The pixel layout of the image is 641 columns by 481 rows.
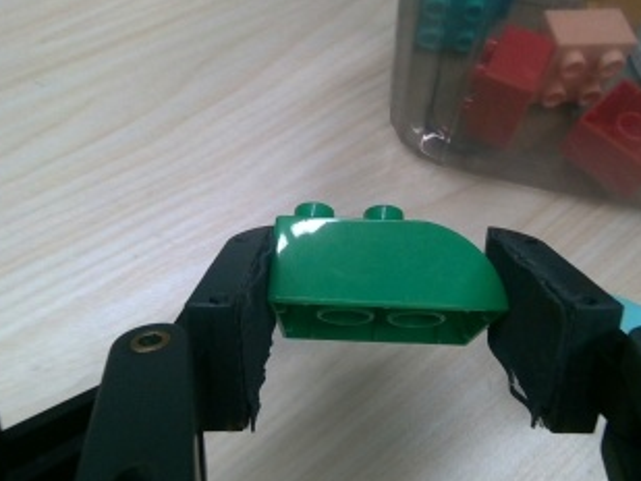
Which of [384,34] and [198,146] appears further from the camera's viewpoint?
[384,34]

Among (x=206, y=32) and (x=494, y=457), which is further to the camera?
(x=206, y=32)

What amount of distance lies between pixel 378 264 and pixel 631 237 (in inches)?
5.42

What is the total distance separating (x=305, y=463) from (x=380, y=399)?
3.0 cm

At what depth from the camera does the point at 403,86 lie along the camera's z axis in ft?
0.53

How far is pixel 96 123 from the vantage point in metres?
0.20

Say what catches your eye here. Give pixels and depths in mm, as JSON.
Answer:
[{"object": "green brick", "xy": [386, 276], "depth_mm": 85}]

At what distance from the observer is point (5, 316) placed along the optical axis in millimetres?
160

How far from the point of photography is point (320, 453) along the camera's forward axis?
0.14 m

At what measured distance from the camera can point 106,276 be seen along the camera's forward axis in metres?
0.17

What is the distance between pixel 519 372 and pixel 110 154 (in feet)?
0.57

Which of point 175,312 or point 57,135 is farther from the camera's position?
point 57,135

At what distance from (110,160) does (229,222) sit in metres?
0.06

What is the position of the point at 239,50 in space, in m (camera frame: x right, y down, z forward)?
(-0.038, -0.090, 0.215)

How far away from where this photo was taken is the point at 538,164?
0.18 meters

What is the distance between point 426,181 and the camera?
181 millimetres

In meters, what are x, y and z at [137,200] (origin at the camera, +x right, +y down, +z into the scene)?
(-0.071, -0.016, 0.179)

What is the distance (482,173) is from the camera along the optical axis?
180 mm
